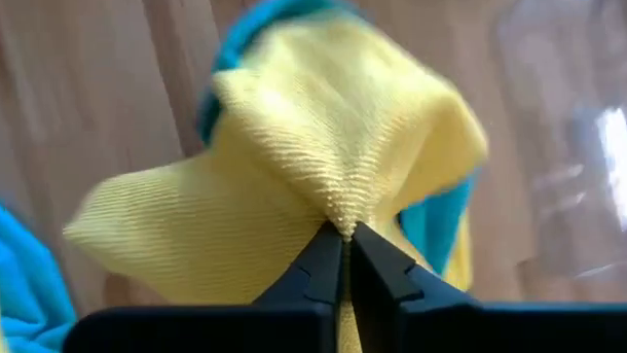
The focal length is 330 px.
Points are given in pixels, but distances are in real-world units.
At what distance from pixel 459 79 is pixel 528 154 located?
8.5cm

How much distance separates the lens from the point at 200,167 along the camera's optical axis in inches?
4.99

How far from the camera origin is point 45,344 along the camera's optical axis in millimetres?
199

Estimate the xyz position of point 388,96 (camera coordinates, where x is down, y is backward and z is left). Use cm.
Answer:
(-3.0, -12.4, -2.8)

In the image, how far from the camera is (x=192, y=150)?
0.232 metres

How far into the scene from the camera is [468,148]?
0.502 ft

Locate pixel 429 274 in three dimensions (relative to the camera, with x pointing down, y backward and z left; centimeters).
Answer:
(2.1, -7.0, -2.4)

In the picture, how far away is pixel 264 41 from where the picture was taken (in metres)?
0.155

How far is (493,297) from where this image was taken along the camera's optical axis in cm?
26.4

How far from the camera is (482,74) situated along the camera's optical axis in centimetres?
26.7

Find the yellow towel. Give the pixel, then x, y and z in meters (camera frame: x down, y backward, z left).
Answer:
[320,169], at (-0.002, -0.101, -0.002)

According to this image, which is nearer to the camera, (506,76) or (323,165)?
(323,165)

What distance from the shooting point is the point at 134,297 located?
224mm

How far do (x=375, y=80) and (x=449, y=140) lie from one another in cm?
4.4

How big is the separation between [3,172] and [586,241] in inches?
17.29

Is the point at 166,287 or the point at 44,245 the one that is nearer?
the point at 166,287

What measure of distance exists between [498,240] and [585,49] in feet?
0.596

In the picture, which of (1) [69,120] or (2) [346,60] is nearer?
(2) [346,60]
